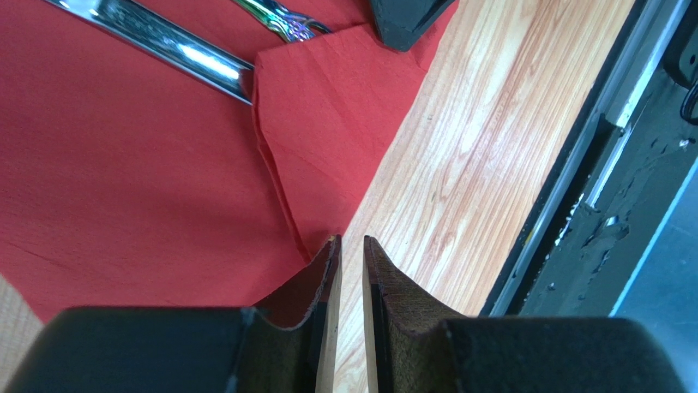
To get the silver knife at (122, 17) onto the red paper napkin at (178, 195), is the required image direction down or up? Answer in JSON. -> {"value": "down"}
Tell me: left or right, which way does the silver knife at (122, 17) have to move in this photo to be in line with the gripper? Answer in JSON. -> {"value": "right"}
In image coordinates, is the end effector's position left of the red paper napkin at (178, 195)? Answer in JSON. -> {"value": false}
